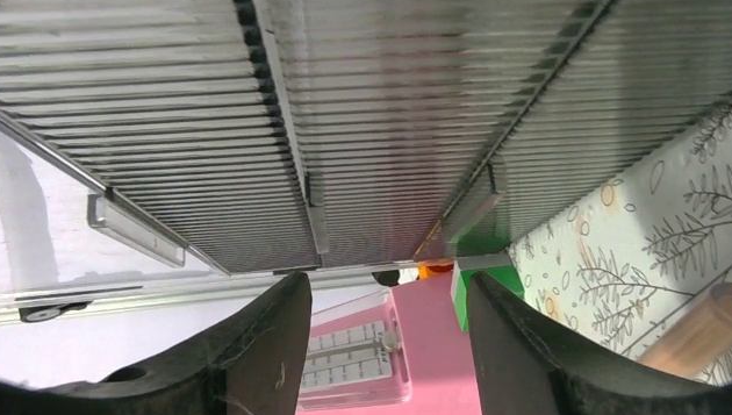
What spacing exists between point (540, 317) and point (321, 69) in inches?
2.55

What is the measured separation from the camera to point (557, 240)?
0.23 m

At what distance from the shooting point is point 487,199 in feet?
0.55

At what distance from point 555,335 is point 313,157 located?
0.223ft

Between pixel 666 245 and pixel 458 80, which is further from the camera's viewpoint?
pixel 666 245

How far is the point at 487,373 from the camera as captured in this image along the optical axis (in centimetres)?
11.3

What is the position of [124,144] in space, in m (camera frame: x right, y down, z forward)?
(-0.051, -0.013, 0.109)

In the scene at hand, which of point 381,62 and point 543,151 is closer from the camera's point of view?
point 381,62

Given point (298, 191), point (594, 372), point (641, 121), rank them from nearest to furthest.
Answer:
point (594, 372) → point (641, 121) → point (298, 191)

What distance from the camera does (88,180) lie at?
12.8 cm

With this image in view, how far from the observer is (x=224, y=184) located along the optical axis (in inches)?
5.36

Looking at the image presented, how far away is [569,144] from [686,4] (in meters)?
0.06

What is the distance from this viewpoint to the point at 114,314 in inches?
41.43

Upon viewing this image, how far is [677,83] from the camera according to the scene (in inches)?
4.13

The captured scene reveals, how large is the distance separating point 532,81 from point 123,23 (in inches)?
2.81

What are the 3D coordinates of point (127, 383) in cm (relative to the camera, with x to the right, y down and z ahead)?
(-3.2, 2.4, 6.8)

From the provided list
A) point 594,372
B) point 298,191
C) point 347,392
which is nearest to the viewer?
point 594,372

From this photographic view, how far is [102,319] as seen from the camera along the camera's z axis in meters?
1.05

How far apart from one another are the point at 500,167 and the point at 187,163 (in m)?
0.08

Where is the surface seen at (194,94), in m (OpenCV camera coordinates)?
(-0.031, -0.020, 0.092)

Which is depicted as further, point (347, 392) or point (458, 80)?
point (347, 392)

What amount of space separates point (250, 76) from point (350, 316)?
26.6 centimetres

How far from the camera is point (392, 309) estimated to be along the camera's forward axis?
33.1 cm
